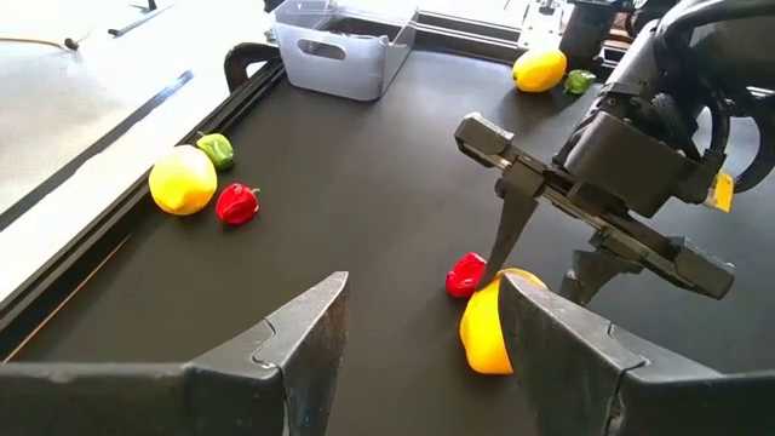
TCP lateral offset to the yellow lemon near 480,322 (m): right 0.047
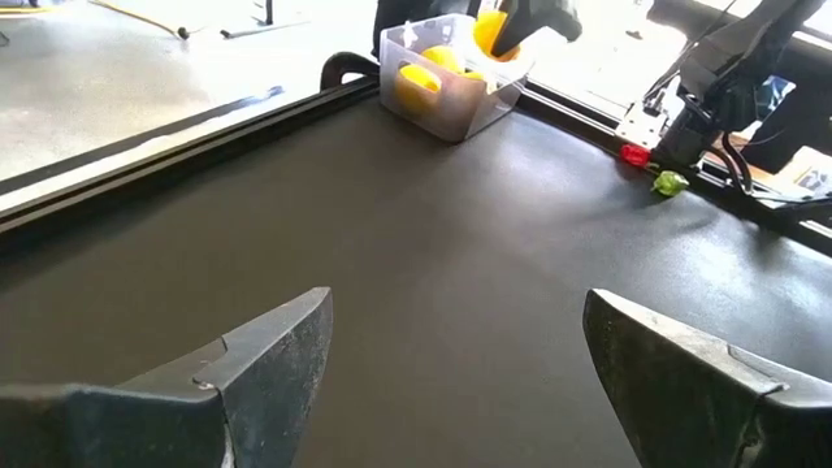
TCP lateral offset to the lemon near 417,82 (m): left 0.014
